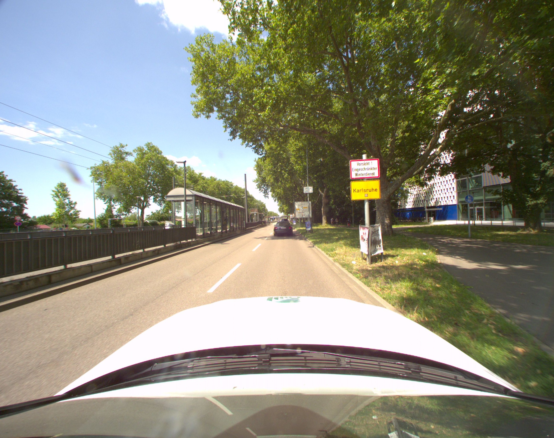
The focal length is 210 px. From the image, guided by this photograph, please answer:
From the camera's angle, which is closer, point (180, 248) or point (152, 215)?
point (180, 248)

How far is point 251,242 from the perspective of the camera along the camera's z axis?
50.6ft

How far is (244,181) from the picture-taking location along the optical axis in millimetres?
33223

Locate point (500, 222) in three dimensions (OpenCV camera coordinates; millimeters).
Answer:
(29650, 629, 28023)

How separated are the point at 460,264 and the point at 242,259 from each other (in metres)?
7.52

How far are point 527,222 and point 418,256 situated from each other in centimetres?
1856

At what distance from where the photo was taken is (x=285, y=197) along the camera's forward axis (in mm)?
56074

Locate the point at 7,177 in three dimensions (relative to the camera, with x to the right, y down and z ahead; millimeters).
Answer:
(-59566, -8594, 45220)

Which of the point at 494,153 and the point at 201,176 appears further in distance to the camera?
the point at 201,176

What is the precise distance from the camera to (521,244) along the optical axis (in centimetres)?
1160

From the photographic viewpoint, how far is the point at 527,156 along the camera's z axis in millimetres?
18472

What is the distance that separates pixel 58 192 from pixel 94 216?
5.70 meters

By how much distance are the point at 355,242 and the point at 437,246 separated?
4111 millimetres

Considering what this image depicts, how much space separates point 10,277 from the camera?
13.7 ft

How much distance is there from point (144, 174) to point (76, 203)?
46.1ft

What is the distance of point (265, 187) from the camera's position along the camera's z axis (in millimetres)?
47800

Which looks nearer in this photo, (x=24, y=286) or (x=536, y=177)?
(x=24, y=286)

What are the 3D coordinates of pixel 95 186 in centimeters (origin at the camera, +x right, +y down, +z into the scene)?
(-3637, -611, 4069)

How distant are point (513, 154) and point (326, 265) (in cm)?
2275

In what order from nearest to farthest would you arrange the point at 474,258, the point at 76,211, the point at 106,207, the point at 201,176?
the point at 474,258 → the point at 76,211 → the point at 106,207 → the point at 201,176

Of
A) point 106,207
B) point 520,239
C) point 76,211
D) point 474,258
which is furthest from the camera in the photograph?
point 106,207

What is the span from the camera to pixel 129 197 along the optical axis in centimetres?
4153

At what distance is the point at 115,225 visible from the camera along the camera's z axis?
4351 centimetres
